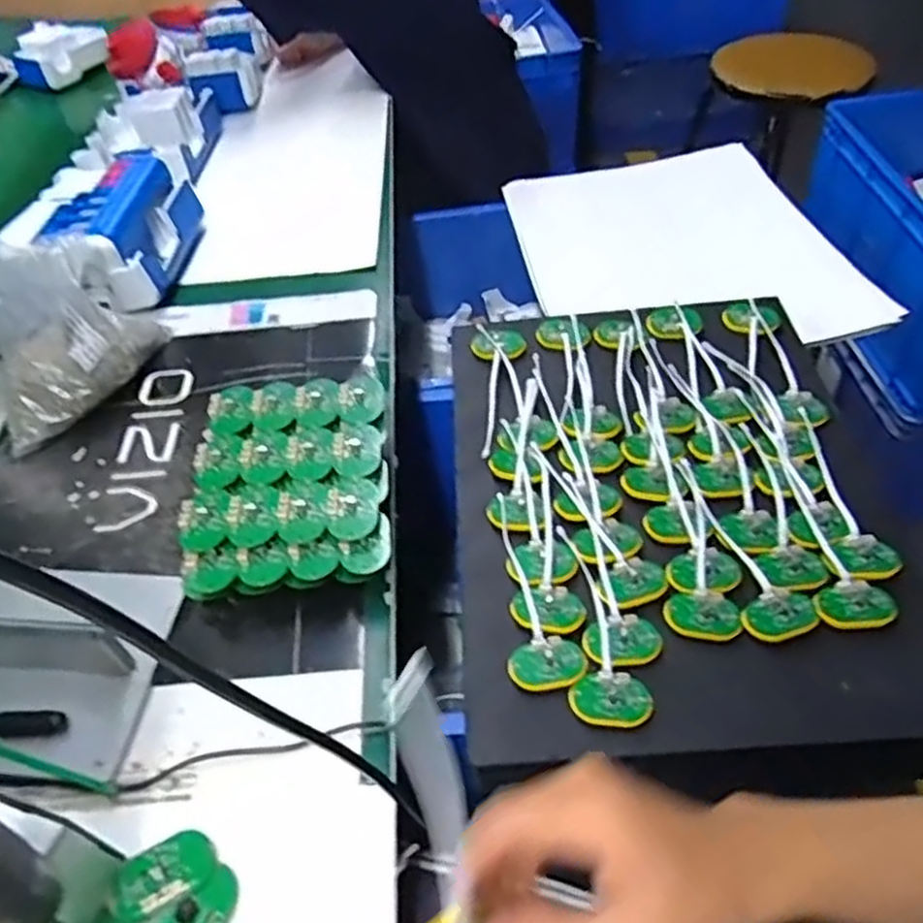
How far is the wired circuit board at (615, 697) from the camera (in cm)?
51.8
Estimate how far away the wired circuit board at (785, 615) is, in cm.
55.3
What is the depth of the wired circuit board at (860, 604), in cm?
54.7
